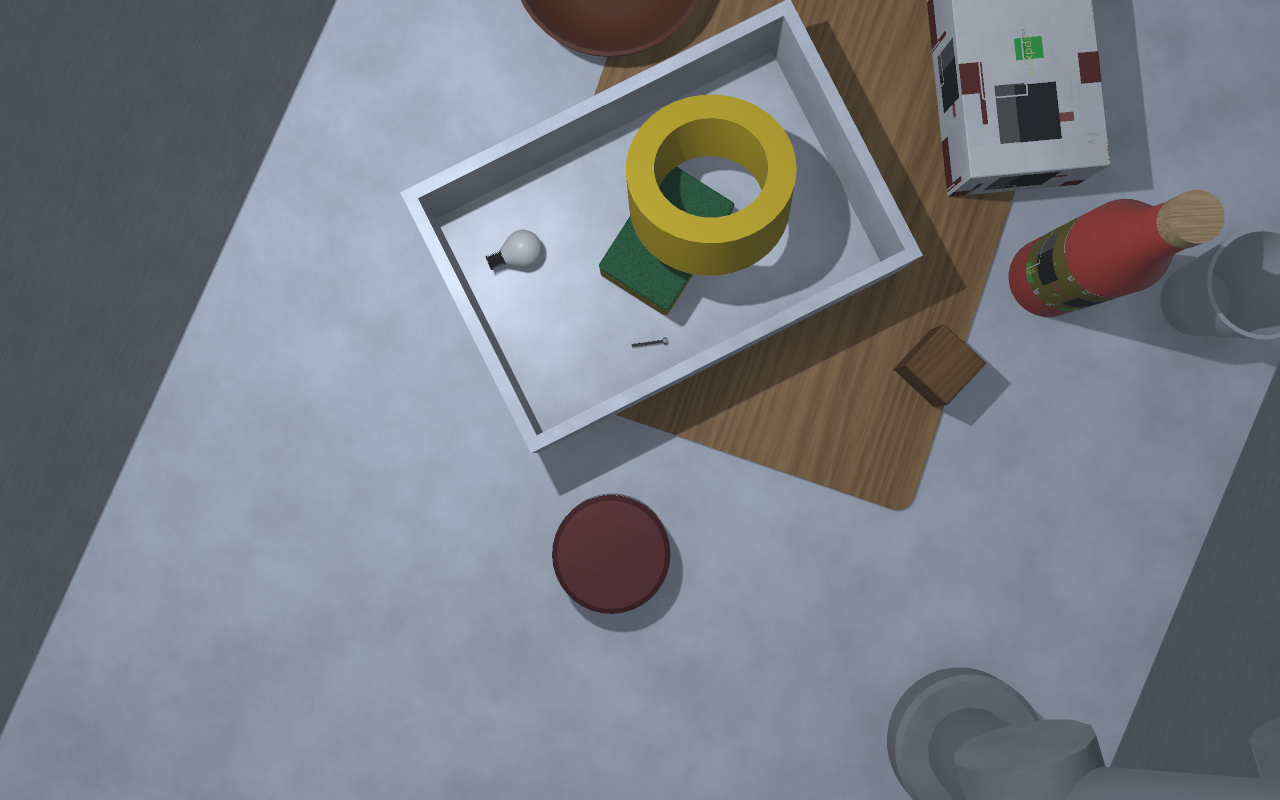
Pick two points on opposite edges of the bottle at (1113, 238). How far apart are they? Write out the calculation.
Actual size ≈ 5.8 cm
Edge pixels: (1103, 204), (1131, 293)
Size in the image = √((1131 − 1103)² + (293 − 204)²) = 93 px
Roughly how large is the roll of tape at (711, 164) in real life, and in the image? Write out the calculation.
Actual size ≈ 12.3 cm
Edge pixels: (711, 95), (711, 275)
Size in the image = 275 − 95 = 180 px
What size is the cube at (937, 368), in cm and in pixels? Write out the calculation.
Actual size ≈ 4.6 cm
Edge pixels: (917, 390), (962, 342)
Size in the image = √((962 − 917)² + (390 − 342)²) = 66 px
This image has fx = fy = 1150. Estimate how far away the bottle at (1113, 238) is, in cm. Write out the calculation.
Depth = focal length × actual size ÷ size in the image = 1150 × 5.8 ÷ 93 = 71.7 cm
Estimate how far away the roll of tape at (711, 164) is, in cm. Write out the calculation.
Depth = focal length × actual size ÷ size in the image = 1150 × 12.3 ÷ 180 = 78.6 cm
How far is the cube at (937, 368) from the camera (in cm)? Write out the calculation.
Depth = focal length × actual size ÷ size in the image = 1150 × 4.6 ÷ 66 = 80.2 cm
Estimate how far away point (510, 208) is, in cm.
86.2
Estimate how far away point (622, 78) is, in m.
0.87
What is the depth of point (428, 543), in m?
0.86
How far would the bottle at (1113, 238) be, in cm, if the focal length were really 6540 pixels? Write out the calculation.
Depth = focal length × actual size ÷ size in the image = 6540 × 5.8 ÷ 93 = 407.9 cm
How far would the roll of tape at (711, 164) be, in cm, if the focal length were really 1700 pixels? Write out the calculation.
Depth = focal length × actual size ÷ size in the image = 1700 × 12.3 ÷ 180 = 116.2 cm
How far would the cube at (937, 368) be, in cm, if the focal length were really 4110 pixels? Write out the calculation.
Depth = focal length × actual size ÷ size in the image = 4110 × 4.6 ÷ 66 = 286.5 cm
